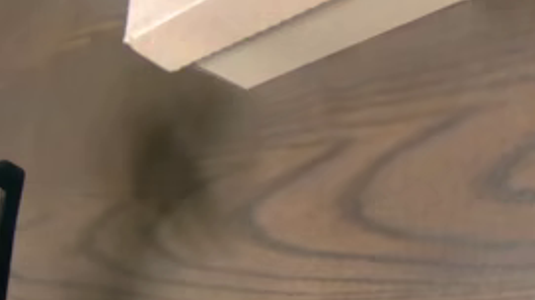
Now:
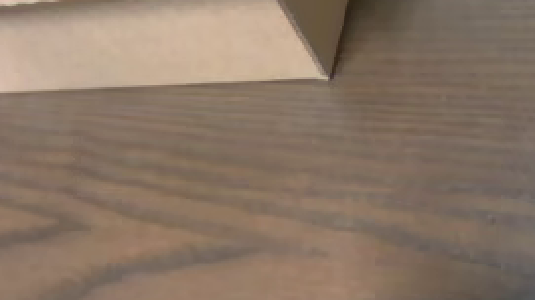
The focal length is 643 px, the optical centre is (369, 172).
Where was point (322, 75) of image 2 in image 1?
out of view
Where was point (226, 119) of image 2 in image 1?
[414, 47]
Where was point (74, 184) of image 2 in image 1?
[335, 120]
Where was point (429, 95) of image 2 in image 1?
out of view
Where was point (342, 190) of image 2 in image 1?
[504, 62]
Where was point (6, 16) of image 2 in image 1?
[266, 33]
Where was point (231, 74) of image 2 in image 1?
[407, 17]
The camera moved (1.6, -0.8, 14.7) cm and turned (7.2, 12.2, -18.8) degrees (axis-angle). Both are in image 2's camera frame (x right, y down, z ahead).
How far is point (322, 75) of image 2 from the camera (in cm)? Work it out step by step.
Same point in image 1: out of view, so can't triangulate
Depth ~ 25.3 cm
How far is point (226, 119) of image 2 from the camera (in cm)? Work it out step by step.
Same point in image 1: (414, 47)
Lens distortion: small
Without the rotation = (414, 47) rotated by (-7.2, -12.2, 18.8) degrees = (304, 127)
Disparity in x = 304 - 226 = 78 px
Pixels from centre = 304 - 369 = -65 px
Depth = (focal length * move right - pixels from centre * move ahead) / disparity = (643 * 1.6 - (-65) * 14.7) / 78 = (1028.8 - (-955.5)) / 78 = 1984.3 / 78 = 25.4 cm
